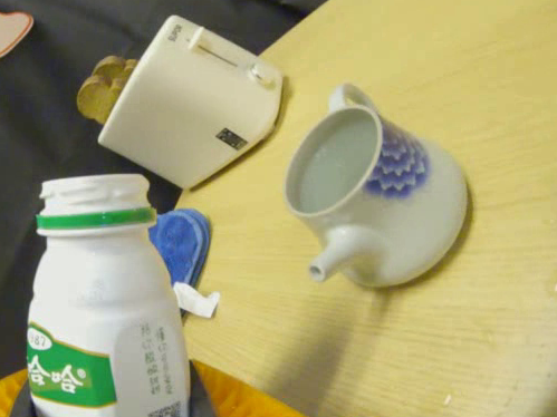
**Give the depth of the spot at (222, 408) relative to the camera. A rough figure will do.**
Approximately 10cm

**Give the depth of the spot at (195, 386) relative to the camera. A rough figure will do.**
Approximately 12cm

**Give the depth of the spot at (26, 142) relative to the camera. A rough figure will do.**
Approximately 39cm

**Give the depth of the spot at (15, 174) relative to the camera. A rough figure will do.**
Approximately 38cm

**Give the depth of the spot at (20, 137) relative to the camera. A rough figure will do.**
Approximately 38cm

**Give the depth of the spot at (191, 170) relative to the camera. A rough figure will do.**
Approximately 44cm

